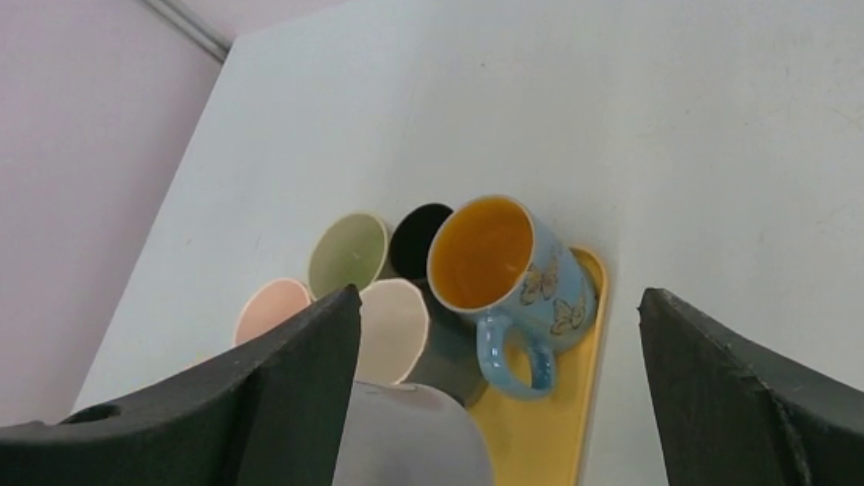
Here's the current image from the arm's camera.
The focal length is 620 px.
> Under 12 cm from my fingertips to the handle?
No.
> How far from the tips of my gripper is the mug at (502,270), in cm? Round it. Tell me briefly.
The distance separating the mug at (502,270) from the fingertips is 33 cm.
